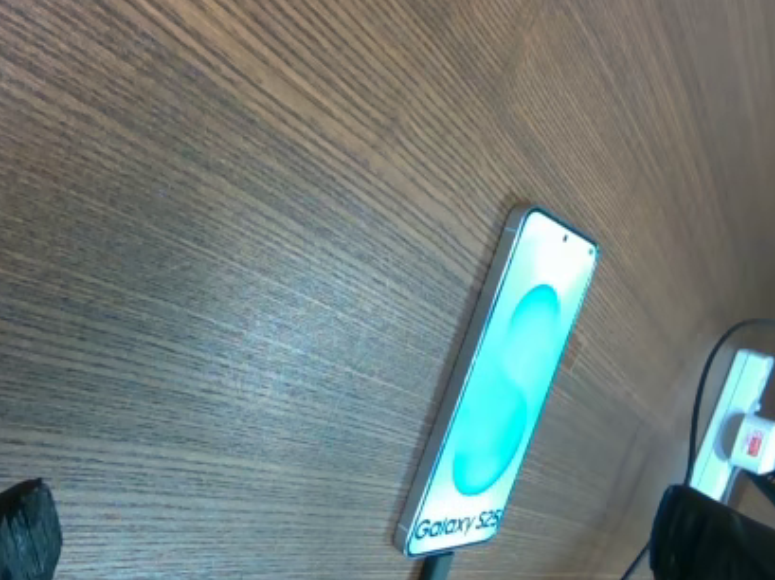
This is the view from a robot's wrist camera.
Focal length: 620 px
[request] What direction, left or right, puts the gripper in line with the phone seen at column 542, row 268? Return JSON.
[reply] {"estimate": "right"}
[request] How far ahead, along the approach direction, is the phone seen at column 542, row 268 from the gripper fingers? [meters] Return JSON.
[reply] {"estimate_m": 0.157}
